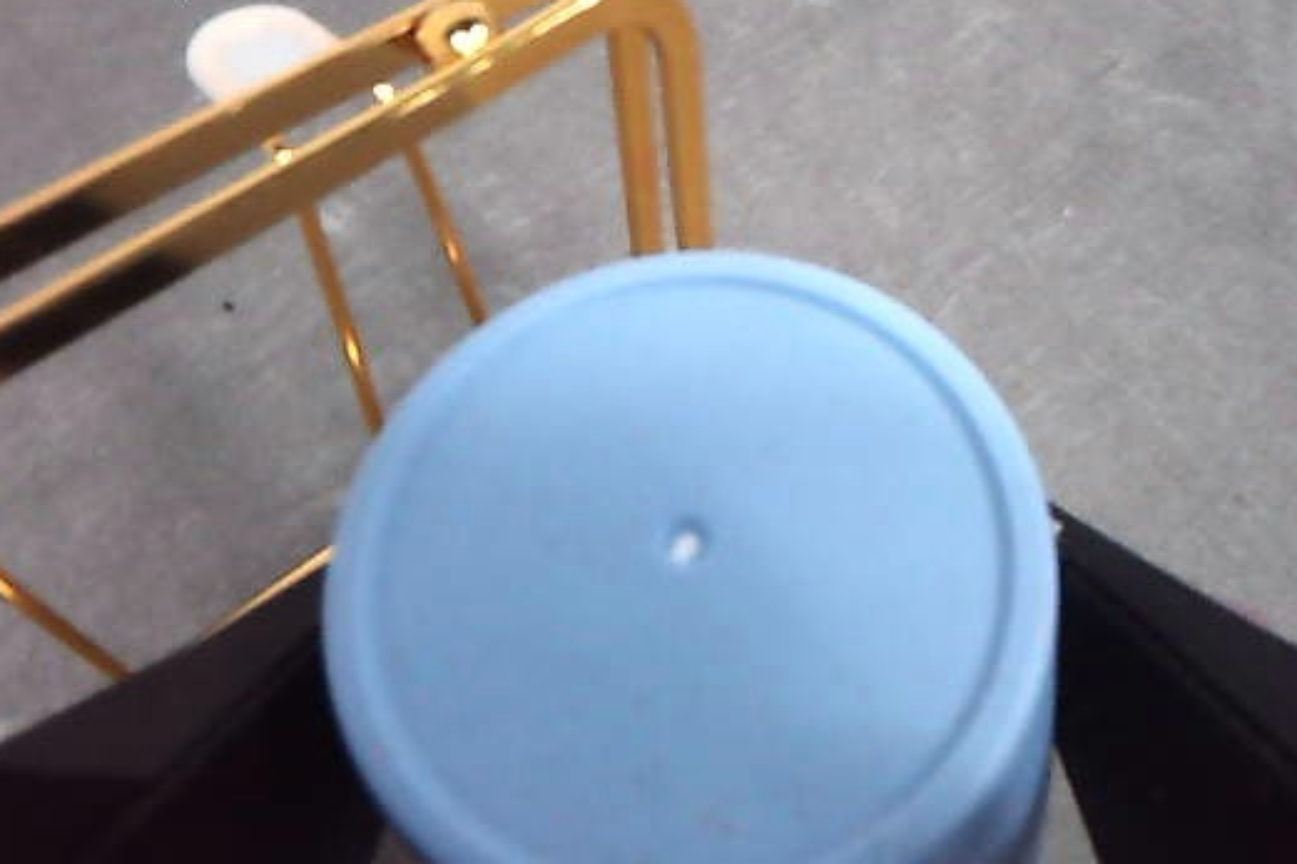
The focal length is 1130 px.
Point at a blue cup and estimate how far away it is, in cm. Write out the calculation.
Pixel: (690, 606)
Opposite edges: (329, 577), (1054, 577)
Size in the image = 1054 − 329 = 725 px
Real size ≈ 5.5 cm
Depth = focal length × real size ÷ size in the image = 1130 × 5.5 ÷ 725 = 8.6 cm
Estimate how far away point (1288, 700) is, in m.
0.09
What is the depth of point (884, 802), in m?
0.07
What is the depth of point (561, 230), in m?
0.34
